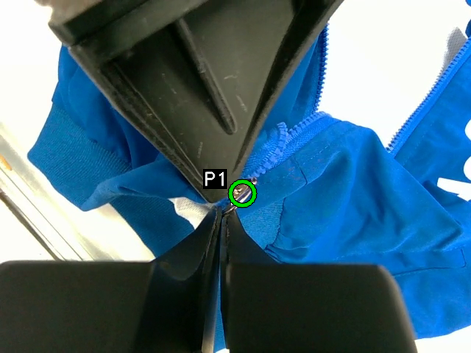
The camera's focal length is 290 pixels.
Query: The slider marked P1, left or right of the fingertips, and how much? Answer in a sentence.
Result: The left/right gap between the gripper fingers and the slider marked P1 measures 10 millimeters right.
